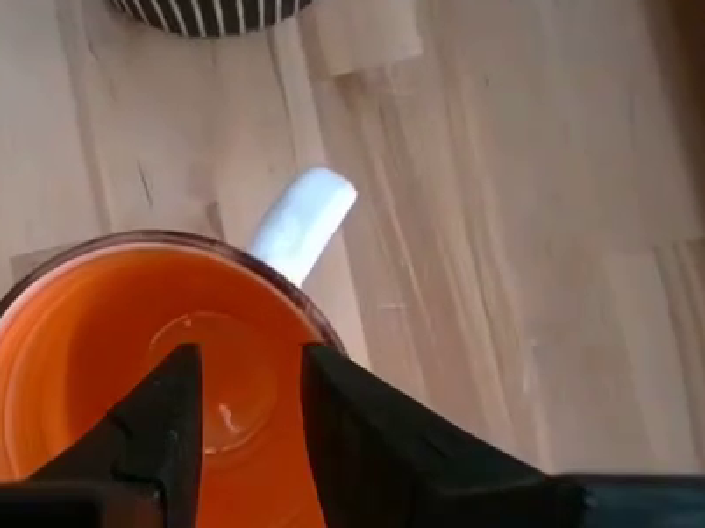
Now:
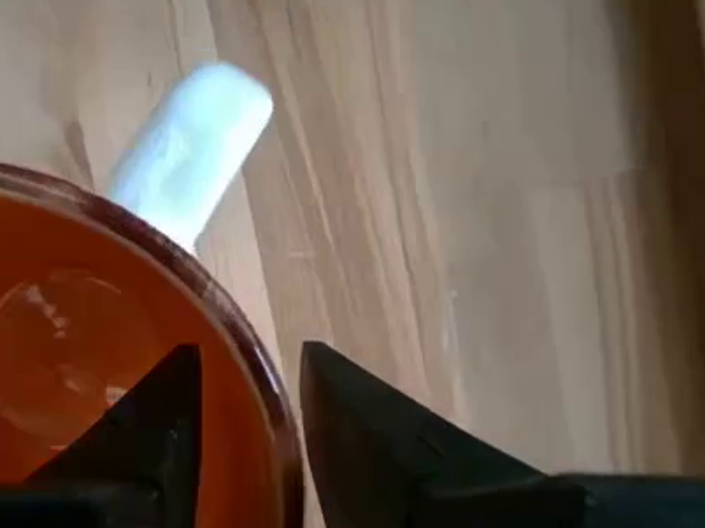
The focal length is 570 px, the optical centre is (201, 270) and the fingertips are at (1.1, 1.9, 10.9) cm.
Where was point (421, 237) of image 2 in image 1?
[500, 292]
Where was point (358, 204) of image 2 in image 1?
[442, 264]
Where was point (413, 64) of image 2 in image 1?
[488, 149]
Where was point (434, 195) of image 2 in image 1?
[510, 257]
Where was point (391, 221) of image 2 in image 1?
[472, 279]
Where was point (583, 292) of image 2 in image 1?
[662, 343]
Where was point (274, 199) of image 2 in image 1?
[369, 260]
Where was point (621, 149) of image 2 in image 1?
[691, 218]
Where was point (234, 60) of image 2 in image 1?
[336, 151]
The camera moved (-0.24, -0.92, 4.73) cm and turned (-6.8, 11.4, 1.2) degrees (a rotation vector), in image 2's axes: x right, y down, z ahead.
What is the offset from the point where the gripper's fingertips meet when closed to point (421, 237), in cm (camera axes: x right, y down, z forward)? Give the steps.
In image 1: (500, 292)
Lens distortion: small
With the camera's turn undone = (500, 292) rotated by (6.8, -11.4, -1.2) degrees = (368, 220)
Parallax in x = 368 − 421 = -53 px
Pixels from centre = 368 − 201 = 167 px
Depth = (focal length × move right − pixels from centre × move ahead) ÷ parallax = (570 × (-0.24) − 167 × 4.73) ÷ (-53) = (-136.8 − 789.91) ÷ (-53) = -926.71 ÷ (-53) = 17.5 cm
Right of the camera = (x − centre x) × depth ÷ focal length = (421 − 201) × 17.5 ÷ 570 = 6.8 cm
Down from the camera = (y − centre y) × depth ÷ focal length = (237 − 270) × 17.5 ÷ 570 = -1.0 cm
From the fingertips = (right, down, depth) − fingertips = (6.8, -1.0, 17.5) − (1.1, 1.9, 10.9) = (5.7, -2.9, 6.6) cm
Would closing now pinch that exact spot? no
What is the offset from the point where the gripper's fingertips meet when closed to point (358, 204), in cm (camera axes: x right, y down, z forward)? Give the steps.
In image 1: (442, 264)
Lens distortion: small
With the camera's turn undone = (442, 264) rotated by (6.8, -11.4, -1.2) degrees = (318, 194)
Parallax in x = 318 − 358 = -40 px
Pixels from centre = 318 − 201 = 117 px
Depth = (focal length × move right − pixels from centre × move ahead) ÷ parallax = (570 × (-0.24) − 117 × 4.73) ÷ (-40) = (-136.8 − 553.41) ÷ (-40) = -690.21 ÷ (-40) = 17.3 cm
Right of the camera = (x − centre x) × depth ÷ focal length = (358 − 201) × 17.3 ÷ 570 = 4.8 cm
Down from the camera = (y − centre y) × depth ÷ focal length = (204 − 270) × 17.3 ÷ 570 = -2.0 cm
From the fingertips = (right, down, depth) − fingertips = (4.8, -2.0, 17.3) − (1.1, 1.9, 10.9) = (3.7, -3.9, 6.4) cm
Would closing now pinch that exact spot? no
